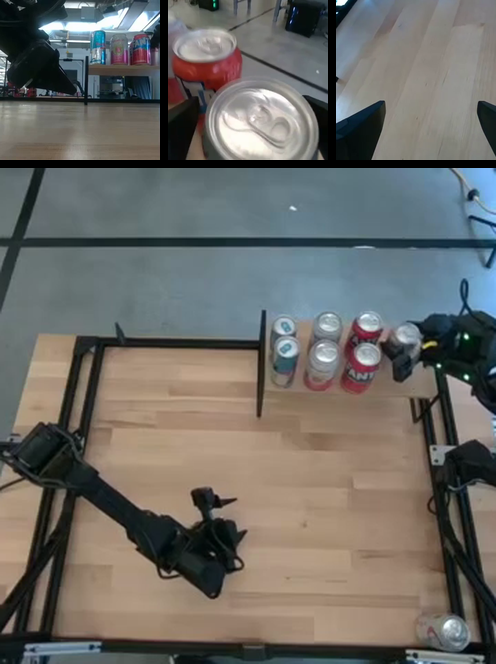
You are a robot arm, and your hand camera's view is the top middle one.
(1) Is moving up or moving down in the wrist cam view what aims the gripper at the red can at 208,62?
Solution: up
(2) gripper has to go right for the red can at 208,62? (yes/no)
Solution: no
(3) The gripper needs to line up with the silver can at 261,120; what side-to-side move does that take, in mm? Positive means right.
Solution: +4
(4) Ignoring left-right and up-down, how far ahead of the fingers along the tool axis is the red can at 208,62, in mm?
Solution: 16
